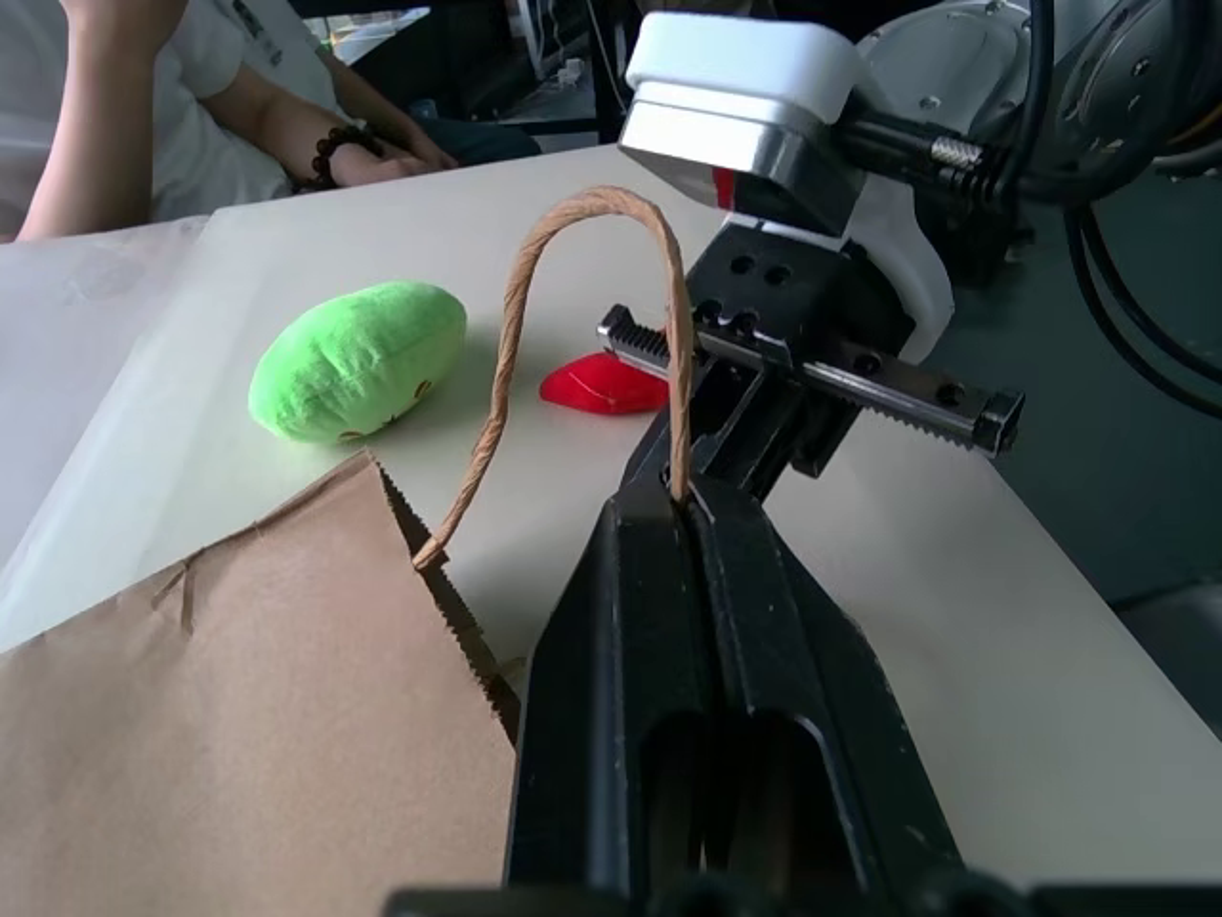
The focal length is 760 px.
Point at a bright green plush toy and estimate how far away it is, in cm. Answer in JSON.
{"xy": [354, 363], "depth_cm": 27.8}
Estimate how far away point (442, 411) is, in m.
0.314
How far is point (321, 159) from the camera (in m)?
0.790
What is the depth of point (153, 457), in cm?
31.0
